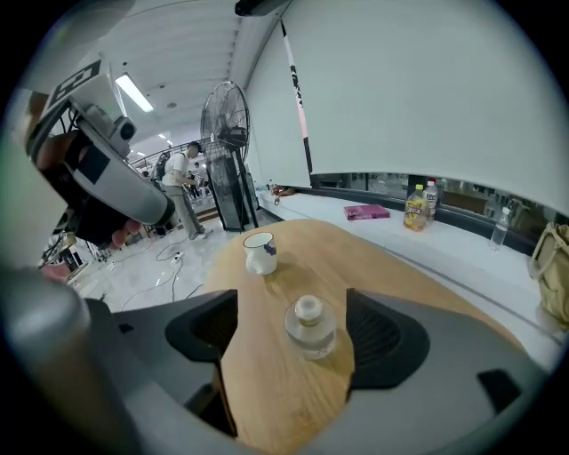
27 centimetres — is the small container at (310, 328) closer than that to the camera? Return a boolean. true
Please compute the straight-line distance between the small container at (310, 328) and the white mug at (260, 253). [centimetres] About 19.6 centimetres, straight-line.
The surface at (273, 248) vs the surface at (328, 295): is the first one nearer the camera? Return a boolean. false
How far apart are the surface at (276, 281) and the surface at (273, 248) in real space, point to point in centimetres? 8.2 centimetres
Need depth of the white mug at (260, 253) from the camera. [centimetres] Maybe 29.8 centimetres.
